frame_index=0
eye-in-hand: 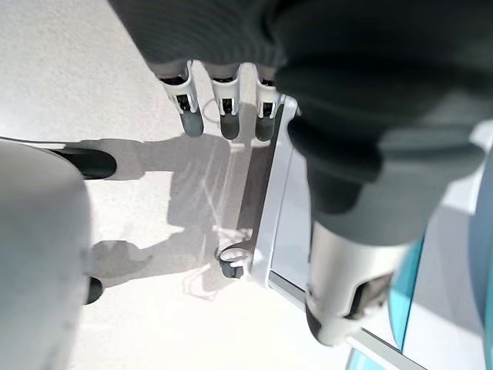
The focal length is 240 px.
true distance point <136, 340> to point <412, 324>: 71 centimeters.
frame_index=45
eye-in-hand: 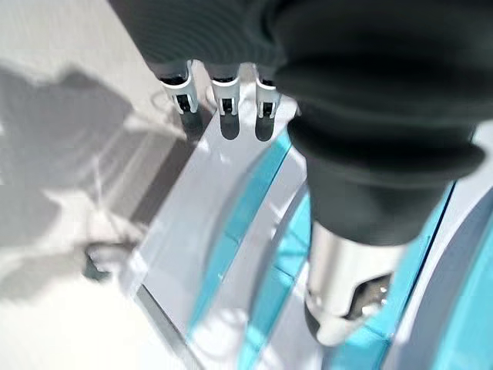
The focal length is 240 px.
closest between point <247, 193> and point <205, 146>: Point <247, 193>.
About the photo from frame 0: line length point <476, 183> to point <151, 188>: 68 centimeters.
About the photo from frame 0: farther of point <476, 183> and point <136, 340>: Point <136, 340>.
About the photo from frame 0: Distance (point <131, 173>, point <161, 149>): 11 centimeters.
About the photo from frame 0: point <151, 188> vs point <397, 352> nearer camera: Point <397, 352>.
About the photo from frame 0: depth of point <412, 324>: 34 centimeters.
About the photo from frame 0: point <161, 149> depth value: 68 centimeters.
